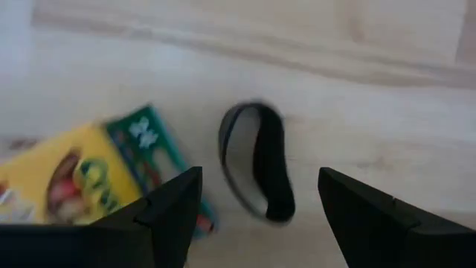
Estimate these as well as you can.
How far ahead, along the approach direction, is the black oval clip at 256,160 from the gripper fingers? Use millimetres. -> Around 16 mm.
